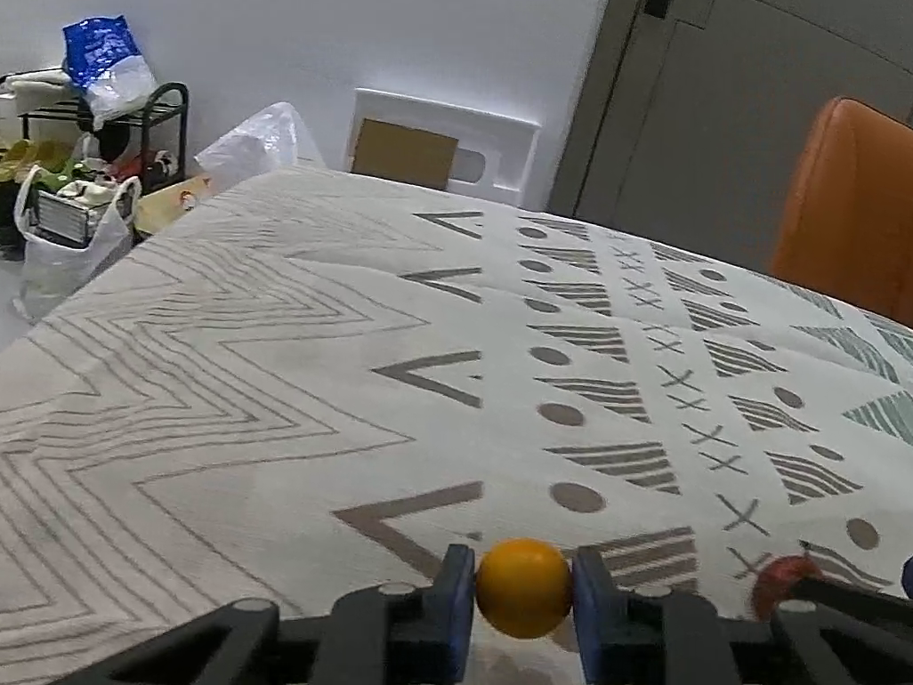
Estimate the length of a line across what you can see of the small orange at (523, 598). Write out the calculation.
Real size ≈ 2.2 cm
Endpoints: (523, 538), (523, 638)
Apparent size = 638 − 538 = 100 px
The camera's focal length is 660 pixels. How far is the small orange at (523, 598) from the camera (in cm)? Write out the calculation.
Depth = focal length × real size / apparent size = 660 × 2.2 / 100 = 14.5 cm
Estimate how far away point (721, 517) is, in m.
0.229
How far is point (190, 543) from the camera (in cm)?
16.8
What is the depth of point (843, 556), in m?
0.233
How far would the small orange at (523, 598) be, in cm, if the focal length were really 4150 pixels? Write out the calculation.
Depth = focal length × real size / apparent size = 4150 × 2.2 / 100 = 91.3 cm
